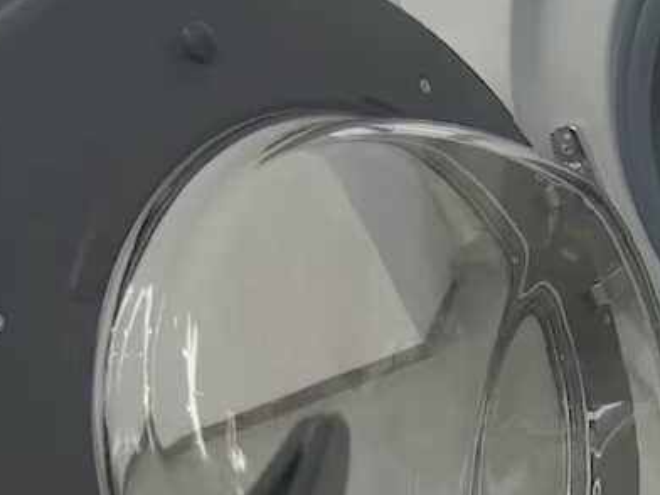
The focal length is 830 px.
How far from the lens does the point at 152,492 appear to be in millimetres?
266

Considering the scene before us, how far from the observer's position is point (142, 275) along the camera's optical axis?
284 mm

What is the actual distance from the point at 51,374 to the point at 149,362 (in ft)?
0.092

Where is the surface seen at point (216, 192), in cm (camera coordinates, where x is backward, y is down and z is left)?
(-29.7, -1.9, 3.9)

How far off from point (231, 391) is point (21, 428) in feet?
0.202

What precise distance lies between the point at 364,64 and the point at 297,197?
10.1 centimetres

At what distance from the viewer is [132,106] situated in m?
0.300

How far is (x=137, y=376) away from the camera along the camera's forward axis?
0.273m

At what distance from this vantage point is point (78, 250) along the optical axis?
27.8 cm

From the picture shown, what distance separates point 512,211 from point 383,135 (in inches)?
2.50

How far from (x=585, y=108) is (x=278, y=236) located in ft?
0.855

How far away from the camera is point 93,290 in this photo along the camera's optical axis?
0.276 m

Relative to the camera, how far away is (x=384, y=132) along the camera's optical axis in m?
0.326

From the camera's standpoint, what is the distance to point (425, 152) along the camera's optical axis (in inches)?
12.92

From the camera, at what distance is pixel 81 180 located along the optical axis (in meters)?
0.284

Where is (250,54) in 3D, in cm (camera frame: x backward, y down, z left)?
(-33.7, -7.5, 3.1)

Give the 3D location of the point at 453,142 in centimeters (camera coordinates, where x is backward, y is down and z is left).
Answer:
(-33.7, -4.3, -4.9)
